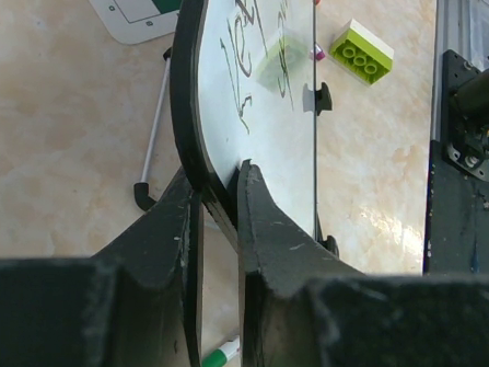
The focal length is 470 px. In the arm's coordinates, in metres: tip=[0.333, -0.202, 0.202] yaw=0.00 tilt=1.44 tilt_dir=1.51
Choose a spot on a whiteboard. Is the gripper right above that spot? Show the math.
Whiteboard: at (241, 83)
Where the gripper would land: (218, 177)
Offset right in the picture ≈ 0.001 m
Offset up in the picture ≈ 0.027 m
Picture right, in the arm's axes = (cos(yaw), sin(yaw)) = (cos(0.00), sin(0.00)) = (1.000, 0.000)
Picture up, in the arm's axes = (-sin(yaw), cos(yaw)) = (0.000, 1.000)
Move = offset right × picture right + offset up × picture up = 0.001 × (1.000, 0.000) + 0.027 × (0.000, 1.000) = (0.001, 0.027) m
Target = tip + move = (0.333, -0.202) + (0.001, 0.027) = (0.334, -0.175) m
Distance to move = √(0.001² + 0.027²) = 0.027 m
Lined up (within 0.02 m)? 0.027 ≥ 0.02, so no
